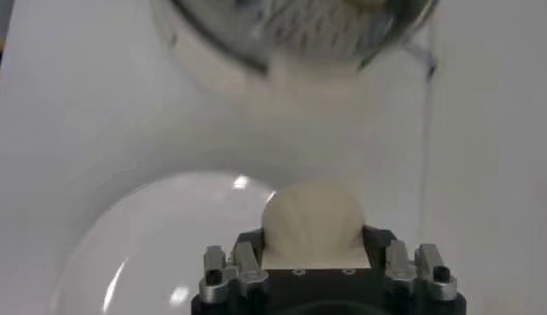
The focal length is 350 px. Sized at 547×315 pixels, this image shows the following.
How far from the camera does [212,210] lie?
0.449 metres

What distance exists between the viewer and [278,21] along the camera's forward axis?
0.346 meters

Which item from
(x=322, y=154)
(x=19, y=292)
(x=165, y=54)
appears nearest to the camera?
(x=19, y=292)

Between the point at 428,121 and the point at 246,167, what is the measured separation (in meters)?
0.329

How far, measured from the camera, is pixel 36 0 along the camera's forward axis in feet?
1.362

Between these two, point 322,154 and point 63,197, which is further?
point 322,154

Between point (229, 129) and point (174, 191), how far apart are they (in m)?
0.109

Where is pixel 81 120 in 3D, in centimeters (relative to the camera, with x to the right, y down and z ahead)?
(-22.3, -4.3, 41.9)

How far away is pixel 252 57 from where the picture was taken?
0.309 metres

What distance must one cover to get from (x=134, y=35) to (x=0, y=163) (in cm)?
20.6

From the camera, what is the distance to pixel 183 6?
11.96 inches

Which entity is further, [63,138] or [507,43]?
[507,43]

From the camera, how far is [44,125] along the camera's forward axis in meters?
0.407

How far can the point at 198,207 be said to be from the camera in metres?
0.443

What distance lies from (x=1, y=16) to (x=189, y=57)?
68.0 centimetres

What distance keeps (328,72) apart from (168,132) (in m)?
0.239

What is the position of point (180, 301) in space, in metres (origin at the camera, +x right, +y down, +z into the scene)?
(-0.113, 0.176, 0.431)

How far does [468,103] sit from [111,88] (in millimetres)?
503

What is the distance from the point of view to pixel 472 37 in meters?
0.533

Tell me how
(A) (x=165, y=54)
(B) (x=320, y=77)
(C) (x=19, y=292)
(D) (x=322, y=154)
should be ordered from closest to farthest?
(B) (x=320, y=77), (C) (x=19, y=292), (A) (x=165, y=54), (D) (x=322, y=154)

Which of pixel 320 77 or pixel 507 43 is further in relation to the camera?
pixel 507 43

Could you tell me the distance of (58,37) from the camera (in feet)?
1.373

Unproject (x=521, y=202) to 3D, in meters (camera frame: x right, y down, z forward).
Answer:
(0.314, 0.057, 0.412)
